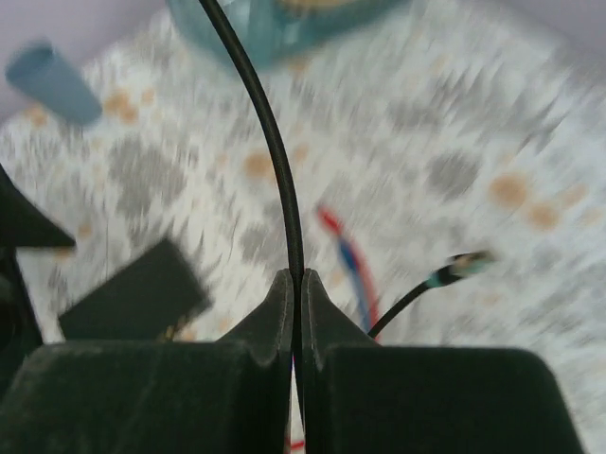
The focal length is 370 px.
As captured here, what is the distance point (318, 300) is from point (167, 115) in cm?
56.3

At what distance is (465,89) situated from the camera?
0.494 m

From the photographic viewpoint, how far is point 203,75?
1.997 feet

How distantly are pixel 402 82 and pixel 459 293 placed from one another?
1.001 ft

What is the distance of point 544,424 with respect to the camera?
0.098 feet

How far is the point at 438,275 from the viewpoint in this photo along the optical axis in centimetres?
40.0

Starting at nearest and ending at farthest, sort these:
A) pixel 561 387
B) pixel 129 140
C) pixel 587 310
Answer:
pixel 561 387 → pixel 587 310 → pixel 129 140

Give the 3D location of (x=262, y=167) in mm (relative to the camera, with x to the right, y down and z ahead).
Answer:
(-55, -86, 505)

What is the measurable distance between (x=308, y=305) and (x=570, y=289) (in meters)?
0.377

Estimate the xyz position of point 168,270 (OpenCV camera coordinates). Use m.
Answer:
(-0.161, 0.046, 0.441)

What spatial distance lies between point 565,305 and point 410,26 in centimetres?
44.4

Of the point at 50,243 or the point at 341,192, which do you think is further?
the point at 341,192

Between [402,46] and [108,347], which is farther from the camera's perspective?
[402,46]

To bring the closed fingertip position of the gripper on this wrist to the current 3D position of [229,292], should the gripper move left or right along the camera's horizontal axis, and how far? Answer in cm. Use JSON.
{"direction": "left", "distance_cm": 8.6}

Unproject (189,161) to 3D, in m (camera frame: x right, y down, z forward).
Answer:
(-0.164, -0.101, 0.537)

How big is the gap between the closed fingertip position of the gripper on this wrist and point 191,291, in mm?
305

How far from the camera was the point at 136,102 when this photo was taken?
0.613 meters

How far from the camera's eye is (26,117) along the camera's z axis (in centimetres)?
65.4

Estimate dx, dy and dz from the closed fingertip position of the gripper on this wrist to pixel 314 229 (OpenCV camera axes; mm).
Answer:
(15, -21, 303)

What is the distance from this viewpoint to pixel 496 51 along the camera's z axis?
1.673 feet

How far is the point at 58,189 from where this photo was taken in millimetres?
566

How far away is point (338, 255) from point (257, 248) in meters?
0.101

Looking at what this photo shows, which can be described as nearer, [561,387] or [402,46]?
[561,387]

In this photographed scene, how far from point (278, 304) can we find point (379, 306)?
12.31 inches

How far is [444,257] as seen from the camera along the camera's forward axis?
0.407 m

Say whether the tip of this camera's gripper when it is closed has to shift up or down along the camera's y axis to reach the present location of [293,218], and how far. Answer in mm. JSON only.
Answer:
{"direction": "up", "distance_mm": 24}

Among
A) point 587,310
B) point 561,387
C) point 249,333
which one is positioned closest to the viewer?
point 249,333
